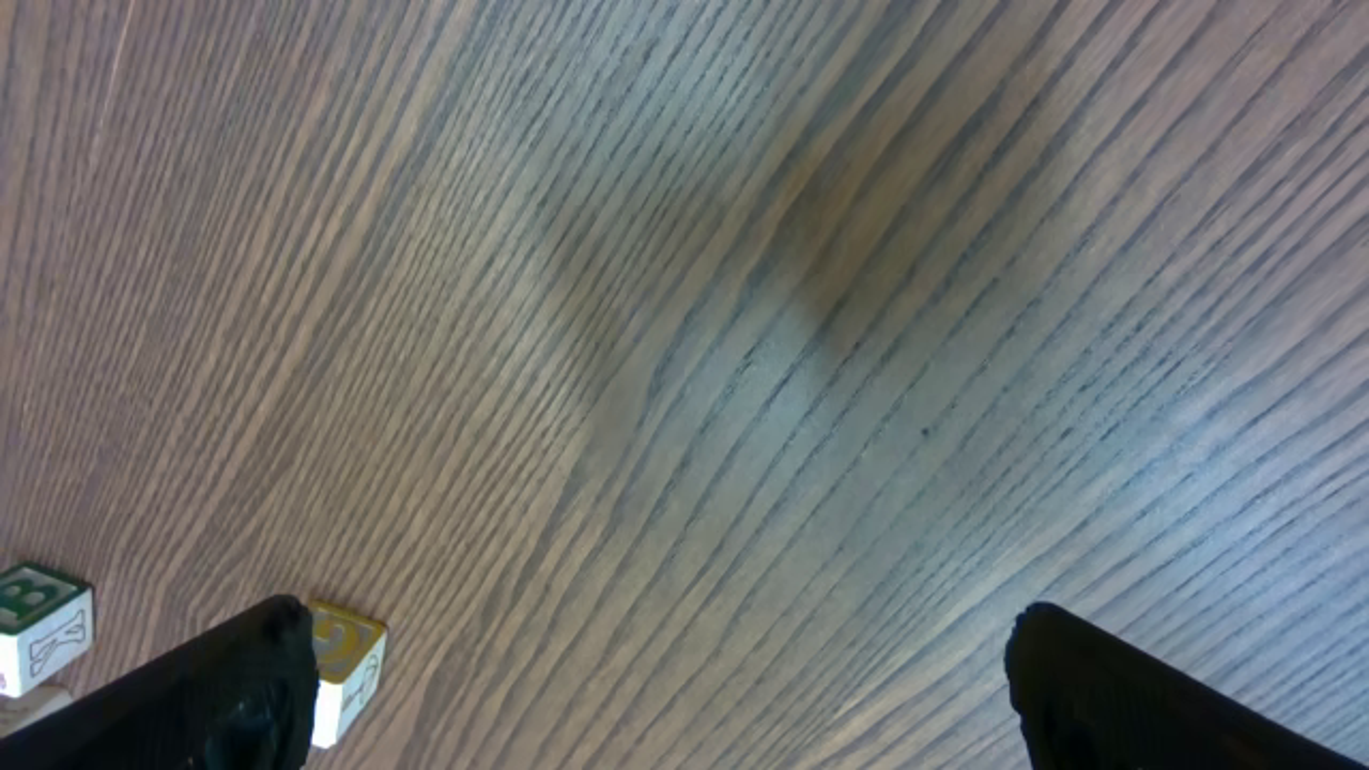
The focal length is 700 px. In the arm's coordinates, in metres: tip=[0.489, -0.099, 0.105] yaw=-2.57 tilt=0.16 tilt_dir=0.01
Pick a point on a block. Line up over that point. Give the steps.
Block: pixel (45, 597)
Where the gripper would land: (731, 376)
Offset right in the picture: about -0.252 m
Offset up in the picture: about -0.100 m
Picture right, in the arm's axes = (cos(yaw), sin(yaw)) = (cos(-2.57), sin(-2.57)) = (-0.841, -0.541)
Picture up, in the arm's axes = (-sin(yaw), cos(yaw)) = (0.541, -0.841)
Move = offset right * picture right + offset up * picture up = -0.252 * (-0.841, -0.541) + (-0.100) * (0.541, -0.841) = (0.158, 0.220) m
Goal = tip + move = (0.489, -0.099) + (0.158, 0.220) = (0.647, 0.121) m
Length of the move = sqrt(0.158^2 + 0.220^2) = 0.271 m
Already lined up (within 0.02 m)? 0.271 >= 0.02, so no
